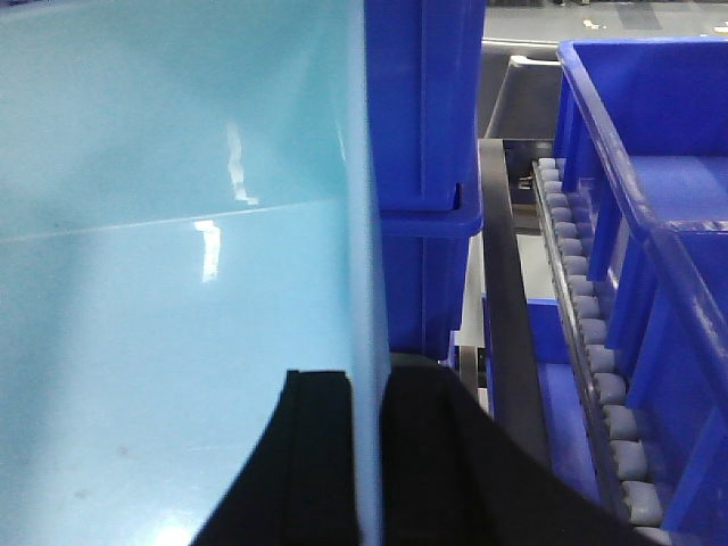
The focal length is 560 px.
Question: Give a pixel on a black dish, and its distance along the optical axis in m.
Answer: no black dish visible

Question: Locate a dark blue bin and estimate the distance from the camera (m).
Answer: column 638, row 114, 0.777 metres

Question: Given pixel column 243, row 371 and pixel column 549, row 81, return the one farther from the camera.
Answer: pixel column 549, row 81

